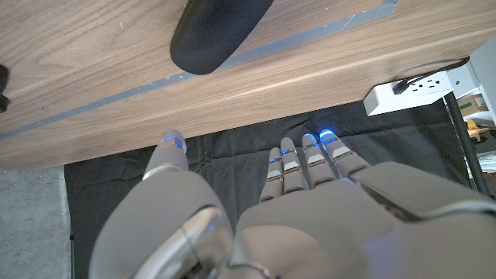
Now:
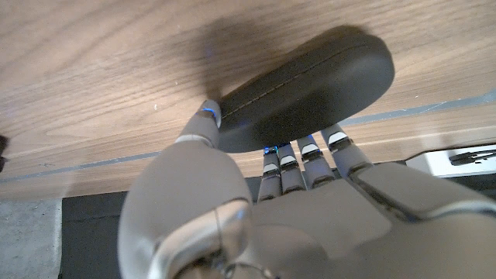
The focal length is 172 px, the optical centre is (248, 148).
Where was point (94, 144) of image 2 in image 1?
[80, 77]
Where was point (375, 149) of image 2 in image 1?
[328, 84]
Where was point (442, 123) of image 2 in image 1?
[368, 44]
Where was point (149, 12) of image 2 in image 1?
out of view
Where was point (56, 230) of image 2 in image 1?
[63, 197]
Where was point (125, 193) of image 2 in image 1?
[122, 158]
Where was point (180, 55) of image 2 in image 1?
out of view
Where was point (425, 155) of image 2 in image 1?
[375, 89]
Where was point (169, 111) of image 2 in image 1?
[133, 31]
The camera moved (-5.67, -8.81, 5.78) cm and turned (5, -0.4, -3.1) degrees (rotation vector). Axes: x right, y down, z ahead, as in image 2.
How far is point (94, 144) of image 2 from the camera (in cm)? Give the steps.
In image 1: (80, 77)
Lens distortion: small, but non-square pixels can throw off triangulation
Estimated depth: about 22.6 cm
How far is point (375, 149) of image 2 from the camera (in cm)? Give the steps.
In image 1: (328, 84)
Lens distortion: small, but non-square pixels can throw off triangulation
Estimated depth: about 32.4 cm
